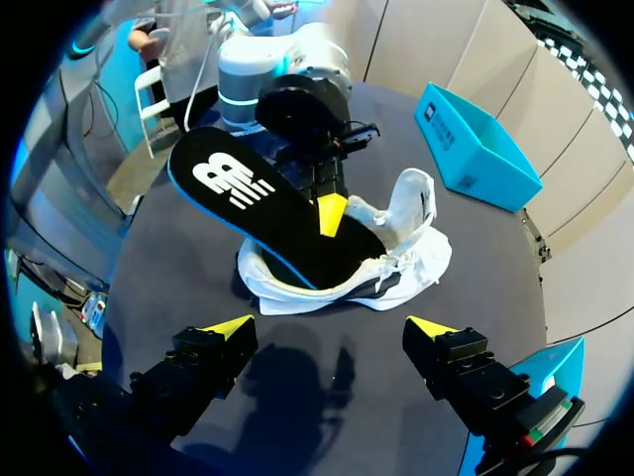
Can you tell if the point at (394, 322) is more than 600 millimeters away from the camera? Nope.
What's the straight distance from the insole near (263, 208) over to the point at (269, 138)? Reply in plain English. The point at (269, 138) lies at a distance from the insole near (263, 208) of about 334 millimeters.
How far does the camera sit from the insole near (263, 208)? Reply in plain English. The image puts the insole near (263, 208) at a depth of 140 millimeters.
